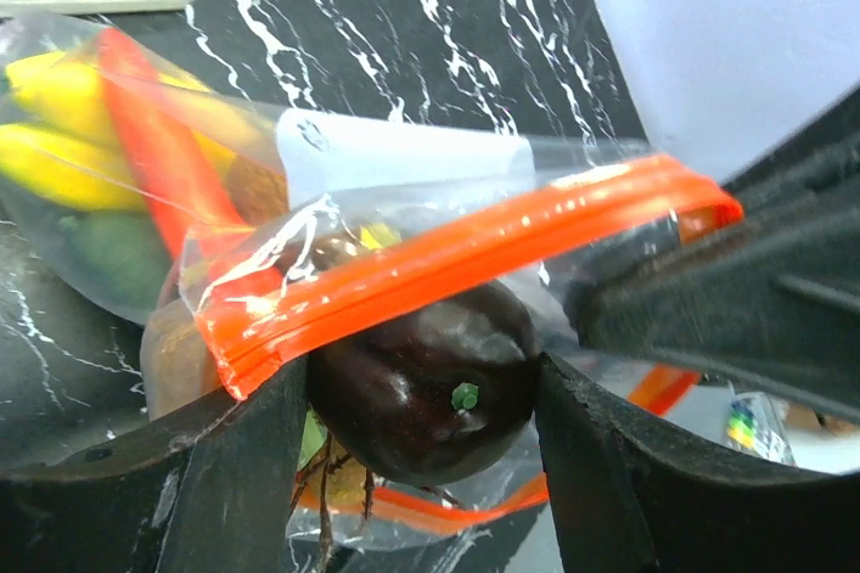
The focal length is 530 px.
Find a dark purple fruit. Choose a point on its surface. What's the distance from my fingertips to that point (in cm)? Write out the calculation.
Where the fingertips would meet: pixel (420, 363), depth ~ 14.9 cm
Dark purple fruit: pixel (420, 383), depth ~ 11.9 cm
Ahead = object depth - fingertip depth = 11.9 - 14.9 = -3.0 cm
Right of the fingertips ~ 0.0 cm
Down from the fingertips ~ 0.1 cm
Straight-line distance = sqrt(ahead**2 + right**2 + down**2) = sqrt((-3.0)**2 + 0.0**2 + 0.1**2) = 3.0 cm
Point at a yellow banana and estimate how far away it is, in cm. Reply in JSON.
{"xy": [69, 170], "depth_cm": 19.5}
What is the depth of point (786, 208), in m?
0.10
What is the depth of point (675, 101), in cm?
59.8
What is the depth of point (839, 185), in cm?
9.3
